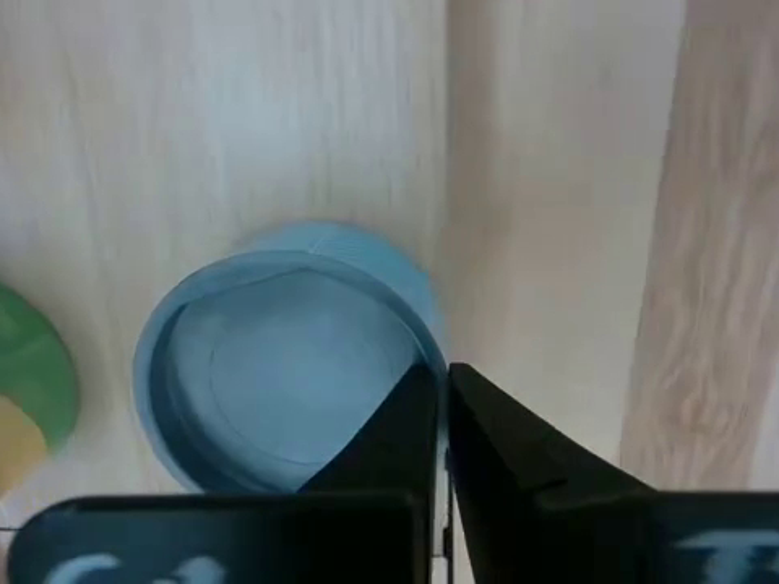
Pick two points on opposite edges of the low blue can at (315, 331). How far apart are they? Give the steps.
Actual size ≈ 6.9 cm
Opposite edges: (155, 445), (412, 263)
Size in pixels = √((412 - 155)² + (445 - 263)²) = 315 px
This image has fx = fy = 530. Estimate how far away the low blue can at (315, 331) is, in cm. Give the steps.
Depth = focal length · actual size / size in pixels = 530 · 6.9 / 315 = 11.6 cm
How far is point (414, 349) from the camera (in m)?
0.111
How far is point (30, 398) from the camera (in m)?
0.131
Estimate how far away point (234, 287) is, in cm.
10.9
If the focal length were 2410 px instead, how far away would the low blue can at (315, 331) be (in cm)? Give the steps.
Depth = focal length · actual size / size in pixels = 2410 · 6.9 / 315 = 52.8 cm
